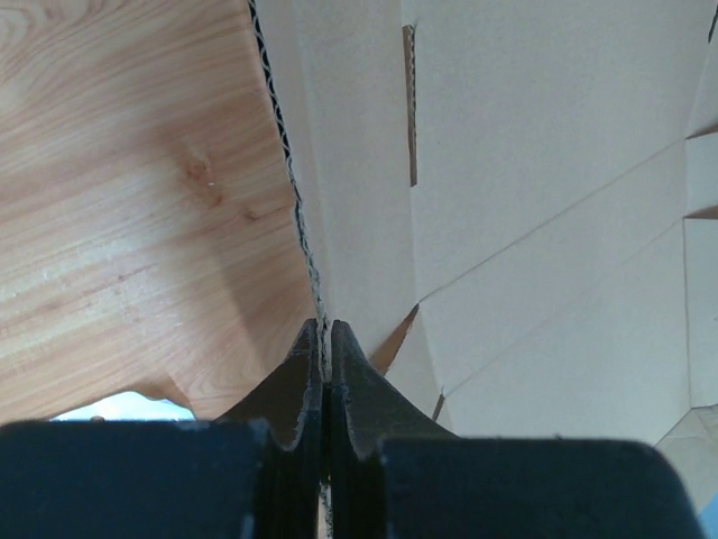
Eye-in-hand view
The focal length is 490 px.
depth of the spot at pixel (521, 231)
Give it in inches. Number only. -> 11.4
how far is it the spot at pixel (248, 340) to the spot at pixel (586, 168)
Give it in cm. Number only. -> 23.3
